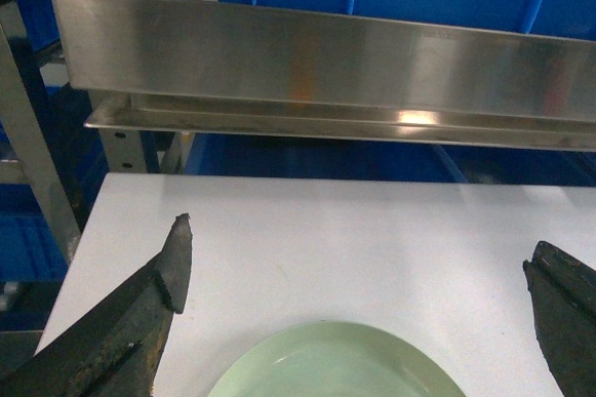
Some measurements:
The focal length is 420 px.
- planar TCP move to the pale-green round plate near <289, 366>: left: 0.03 meters and down: 0.18 meters
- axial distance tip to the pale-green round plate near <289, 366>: 0.10 meters
